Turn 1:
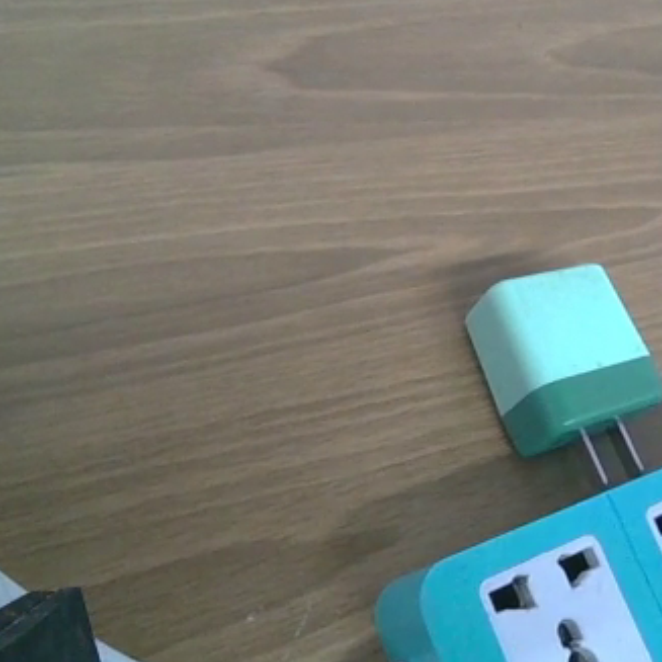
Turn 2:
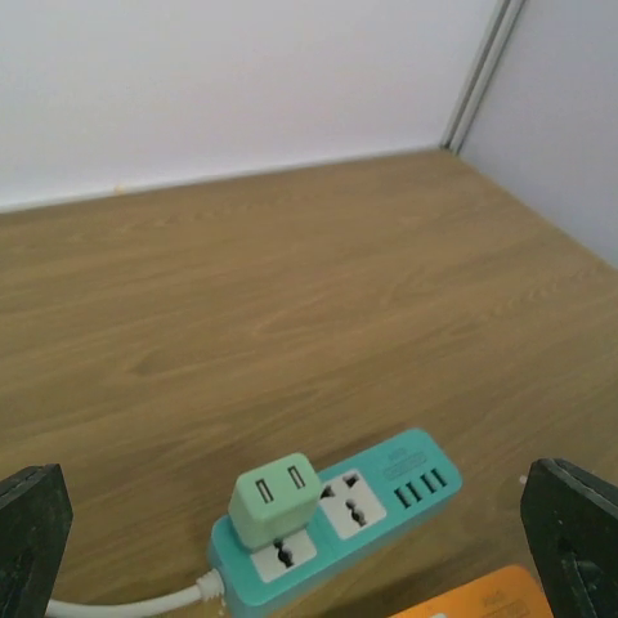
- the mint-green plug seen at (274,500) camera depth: 24 cm
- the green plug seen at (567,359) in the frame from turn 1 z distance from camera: 21 cm
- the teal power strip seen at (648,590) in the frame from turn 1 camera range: 19 cm
